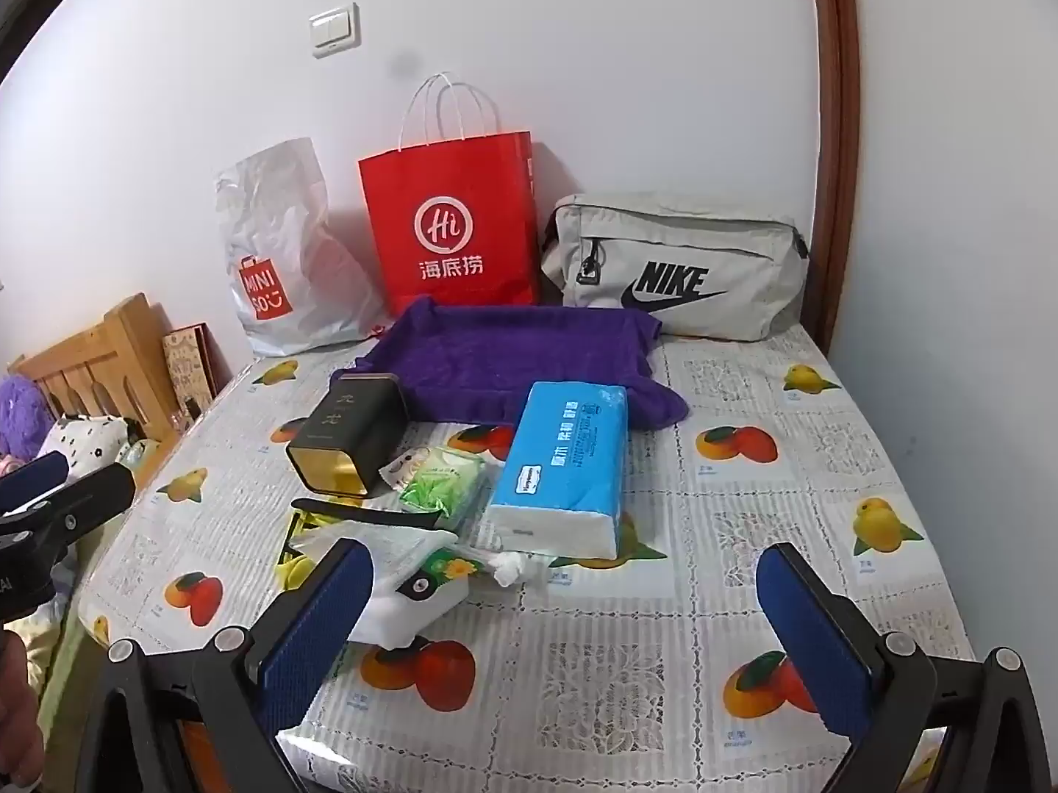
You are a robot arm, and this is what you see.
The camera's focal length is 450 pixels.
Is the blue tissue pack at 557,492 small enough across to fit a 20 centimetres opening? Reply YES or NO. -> YES
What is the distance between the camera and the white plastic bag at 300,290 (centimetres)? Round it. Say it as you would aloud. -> fifty-five centimetres
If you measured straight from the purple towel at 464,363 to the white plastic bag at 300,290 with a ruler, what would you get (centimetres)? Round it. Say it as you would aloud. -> twenty-seven centimetres
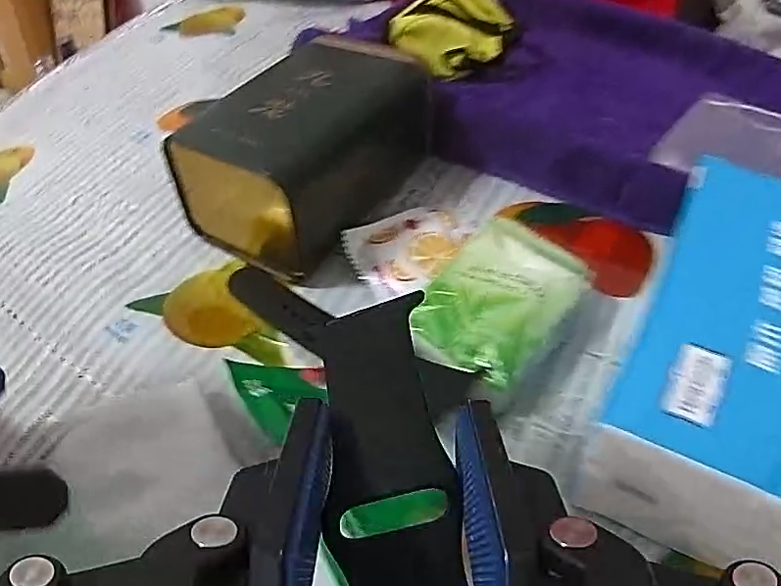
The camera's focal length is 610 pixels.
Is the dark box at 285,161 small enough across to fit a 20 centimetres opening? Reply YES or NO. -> YES
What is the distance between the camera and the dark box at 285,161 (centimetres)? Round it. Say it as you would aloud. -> twenty-four centimetres
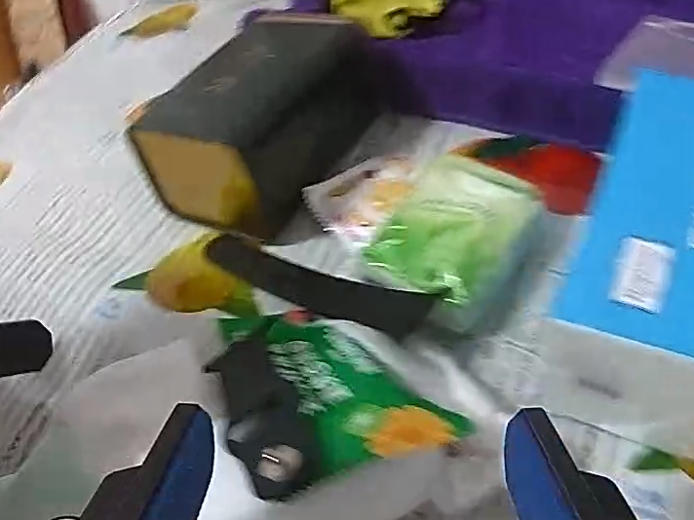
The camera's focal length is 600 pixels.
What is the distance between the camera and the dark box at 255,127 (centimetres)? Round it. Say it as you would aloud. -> twenty-six centimetres
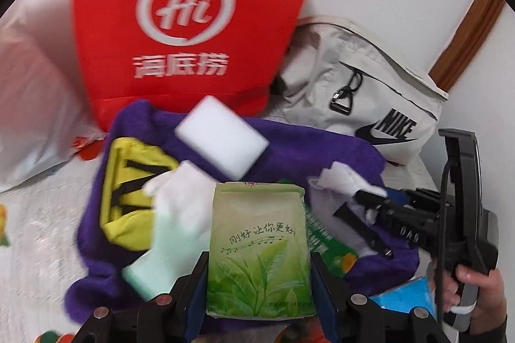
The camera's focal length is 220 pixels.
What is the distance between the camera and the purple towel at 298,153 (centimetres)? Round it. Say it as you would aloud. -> twenty-eight centimetres
